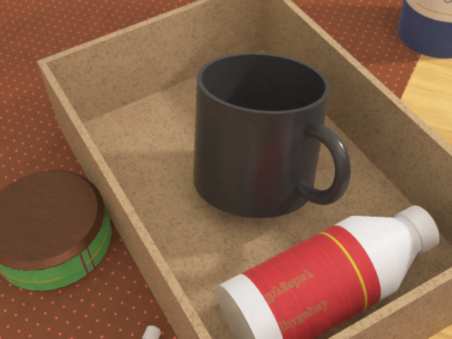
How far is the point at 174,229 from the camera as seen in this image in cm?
47.6

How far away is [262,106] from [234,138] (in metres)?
0.087

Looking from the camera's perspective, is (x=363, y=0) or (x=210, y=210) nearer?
(x=210, y=210)

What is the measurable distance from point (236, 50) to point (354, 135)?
0.140 meters

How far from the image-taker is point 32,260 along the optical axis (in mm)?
426

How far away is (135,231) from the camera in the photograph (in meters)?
0.392

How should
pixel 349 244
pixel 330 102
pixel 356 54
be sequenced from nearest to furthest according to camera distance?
pixel 349 244 < pixel 330 102 < pixel 356 54

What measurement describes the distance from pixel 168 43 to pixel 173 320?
0.237 m

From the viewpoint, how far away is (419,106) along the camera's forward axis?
548 millimetres

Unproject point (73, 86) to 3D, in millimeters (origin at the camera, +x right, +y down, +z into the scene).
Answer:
(-121, -66, 520)

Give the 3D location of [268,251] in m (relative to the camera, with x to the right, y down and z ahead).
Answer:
(0.029, 0.058, 0.460)

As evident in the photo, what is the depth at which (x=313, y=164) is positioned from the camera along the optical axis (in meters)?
0.448

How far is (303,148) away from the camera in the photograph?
42.8cm

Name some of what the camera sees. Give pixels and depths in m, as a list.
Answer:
- mug (263, 143): 0.415 m

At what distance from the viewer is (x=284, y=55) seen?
56.5 cm

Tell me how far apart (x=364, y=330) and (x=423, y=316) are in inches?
2.18

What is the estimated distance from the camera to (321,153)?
0.516m

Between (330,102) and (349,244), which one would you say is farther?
(330,102)
